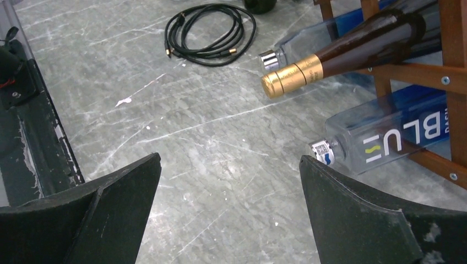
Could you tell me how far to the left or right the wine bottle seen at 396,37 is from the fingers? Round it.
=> Right 17cm
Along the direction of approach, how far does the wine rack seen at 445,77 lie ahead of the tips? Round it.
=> Around 9cm
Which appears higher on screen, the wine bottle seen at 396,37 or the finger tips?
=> The wine bottle seen at 396,37
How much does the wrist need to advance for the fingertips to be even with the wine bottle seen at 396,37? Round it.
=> Around 15cm
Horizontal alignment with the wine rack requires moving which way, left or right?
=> Right
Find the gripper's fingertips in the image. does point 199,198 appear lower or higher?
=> Lower
